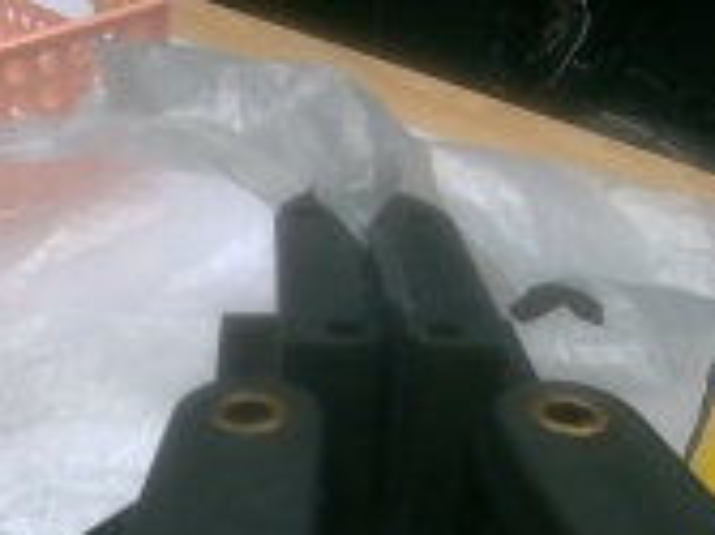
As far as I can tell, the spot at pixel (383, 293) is 9.3 cm from the camera.
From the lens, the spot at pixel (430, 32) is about 166.5 cm away.
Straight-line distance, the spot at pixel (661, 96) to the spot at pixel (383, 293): 191.5 cm.
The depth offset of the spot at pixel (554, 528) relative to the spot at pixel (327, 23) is -155.1 cm.
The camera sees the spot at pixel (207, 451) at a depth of 6.7 cm.
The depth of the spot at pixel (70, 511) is 26.0 cm.
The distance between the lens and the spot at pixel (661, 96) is 188.1 cm.
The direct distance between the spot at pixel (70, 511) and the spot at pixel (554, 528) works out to 22.5 cm.
